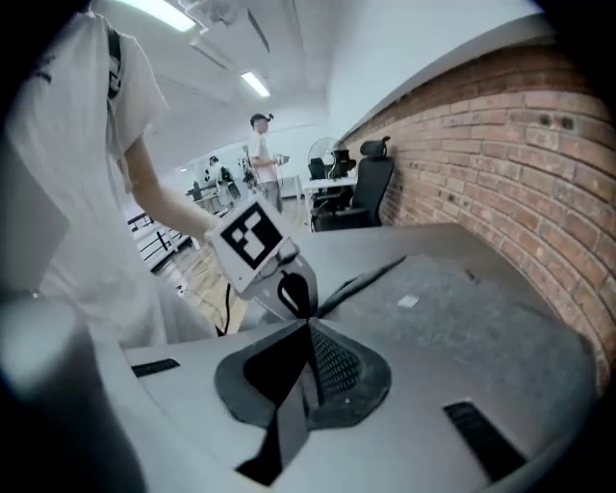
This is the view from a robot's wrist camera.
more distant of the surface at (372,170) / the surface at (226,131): the surface at (226,131)
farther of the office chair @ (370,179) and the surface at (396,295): the office chair @ (370,179)
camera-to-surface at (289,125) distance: 130.3 inches
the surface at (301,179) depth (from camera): 155.9 inches
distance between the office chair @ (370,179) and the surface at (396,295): 44.4 inches
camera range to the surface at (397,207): 41.4 inches
